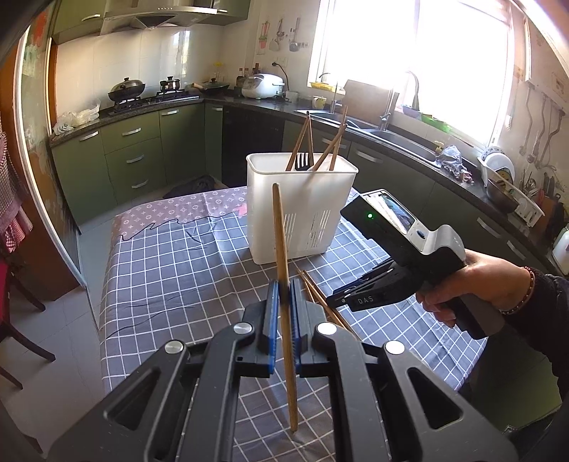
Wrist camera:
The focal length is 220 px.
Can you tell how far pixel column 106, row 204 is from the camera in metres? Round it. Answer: 1.3 meters
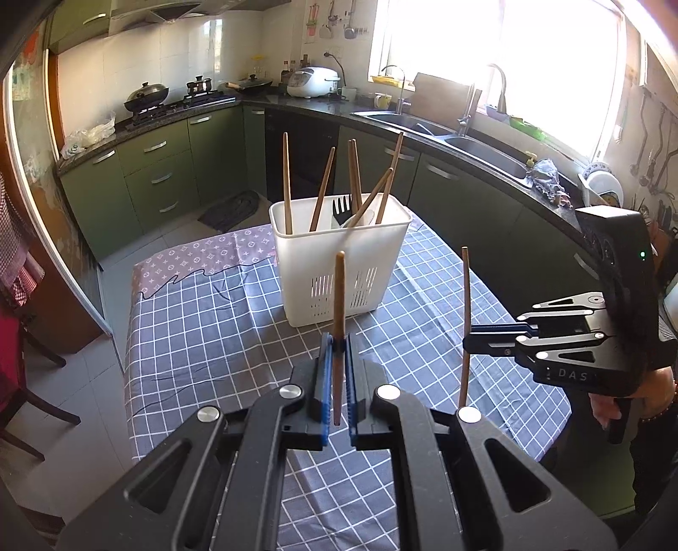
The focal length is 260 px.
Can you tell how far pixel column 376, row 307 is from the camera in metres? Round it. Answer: 0.4 meters
